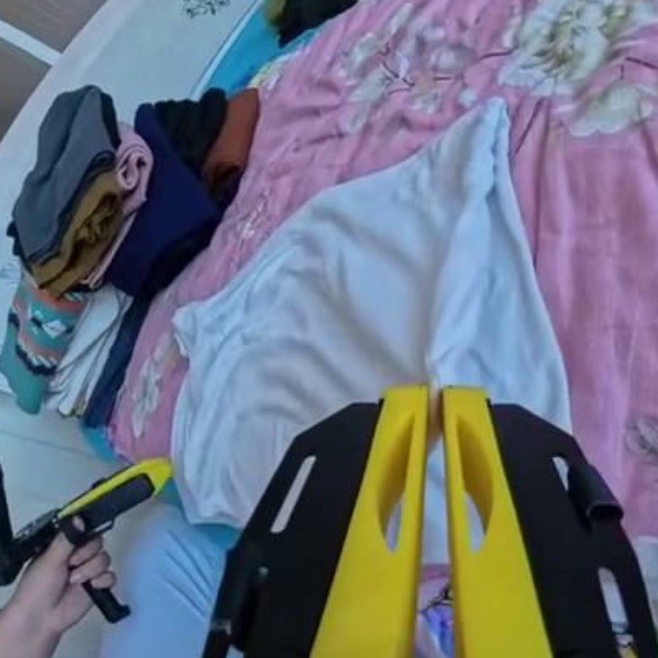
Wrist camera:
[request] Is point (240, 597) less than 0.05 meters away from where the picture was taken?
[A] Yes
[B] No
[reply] B
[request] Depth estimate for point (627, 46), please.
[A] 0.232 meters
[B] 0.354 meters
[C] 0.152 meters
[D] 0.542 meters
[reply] A
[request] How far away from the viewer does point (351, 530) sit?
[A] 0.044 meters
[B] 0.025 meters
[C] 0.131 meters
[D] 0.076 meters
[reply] D
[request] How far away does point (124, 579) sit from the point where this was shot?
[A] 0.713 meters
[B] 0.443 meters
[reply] B
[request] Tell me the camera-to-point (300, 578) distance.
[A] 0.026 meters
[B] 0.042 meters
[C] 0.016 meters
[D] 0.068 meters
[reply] D
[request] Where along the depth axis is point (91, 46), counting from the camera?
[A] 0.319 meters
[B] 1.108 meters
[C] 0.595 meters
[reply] B
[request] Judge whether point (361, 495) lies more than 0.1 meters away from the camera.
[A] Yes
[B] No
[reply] B
